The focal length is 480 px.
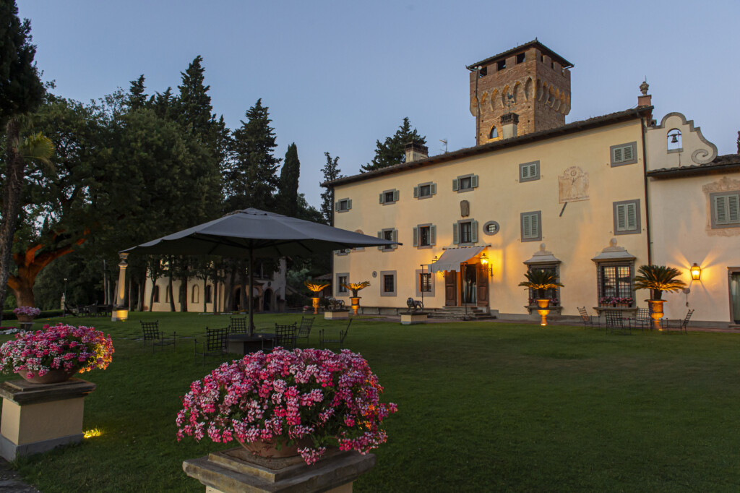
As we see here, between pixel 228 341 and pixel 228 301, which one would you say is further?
pixel 228 301

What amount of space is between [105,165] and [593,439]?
19824 millimetres

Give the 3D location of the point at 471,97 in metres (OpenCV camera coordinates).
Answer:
(8.73, -12.83, 41.28)

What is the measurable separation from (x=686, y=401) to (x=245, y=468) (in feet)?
20.0

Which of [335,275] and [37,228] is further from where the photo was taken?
[335,275]

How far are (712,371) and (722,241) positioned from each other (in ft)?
41.8

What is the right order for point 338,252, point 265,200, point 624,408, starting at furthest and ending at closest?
point 265,200 > point 338,252 > point 624,408

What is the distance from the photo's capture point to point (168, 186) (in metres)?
20.4

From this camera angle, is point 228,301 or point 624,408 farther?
point 228,301

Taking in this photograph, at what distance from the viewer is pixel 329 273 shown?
45.5 m

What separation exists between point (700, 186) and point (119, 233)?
23703 mm

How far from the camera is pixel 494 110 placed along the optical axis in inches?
1555

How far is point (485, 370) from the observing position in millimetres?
8445

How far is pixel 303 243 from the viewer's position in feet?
33.0

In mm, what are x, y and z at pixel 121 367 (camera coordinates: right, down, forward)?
(-4446, 2168, 8602)

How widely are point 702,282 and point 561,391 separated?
51.4ft

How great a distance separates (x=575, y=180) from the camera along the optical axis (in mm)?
21969

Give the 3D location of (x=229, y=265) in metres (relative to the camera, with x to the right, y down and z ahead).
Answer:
(-10.31, 1.40, 35.22)

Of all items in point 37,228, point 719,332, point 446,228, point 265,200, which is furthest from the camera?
point 265,200

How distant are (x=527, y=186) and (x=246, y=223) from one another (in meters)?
18.4

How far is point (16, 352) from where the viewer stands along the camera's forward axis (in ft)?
14.9

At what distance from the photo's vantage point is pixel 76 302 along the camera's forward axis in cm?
4188

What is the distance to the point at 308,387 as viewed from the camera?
240 centimetres
